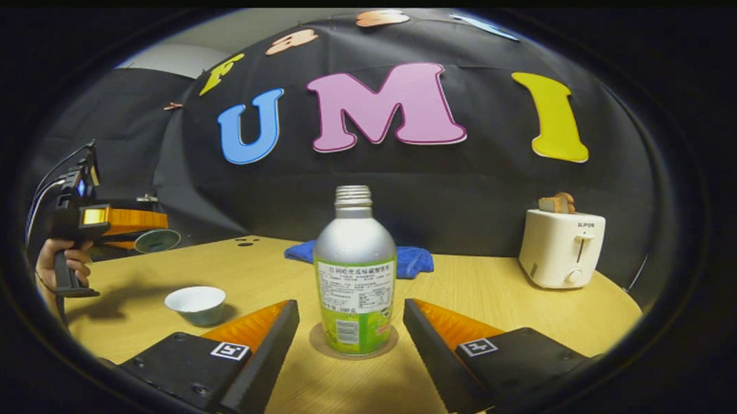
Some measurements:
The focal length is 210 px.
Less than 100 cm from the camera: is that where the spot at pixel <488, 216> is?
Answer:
Yep.
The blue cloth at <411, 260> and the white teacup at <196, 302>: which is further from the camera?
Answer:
The blue cloth.
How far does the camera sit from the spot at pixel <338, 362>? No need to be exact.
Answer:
Approx. 14 cm.
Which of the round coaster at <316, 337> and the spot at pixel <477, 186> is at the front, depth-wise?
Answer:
The round coaster at <316, 337>.
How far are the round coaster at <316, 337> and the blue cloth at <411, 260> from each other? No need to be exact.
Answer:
Approx. 28 cm.
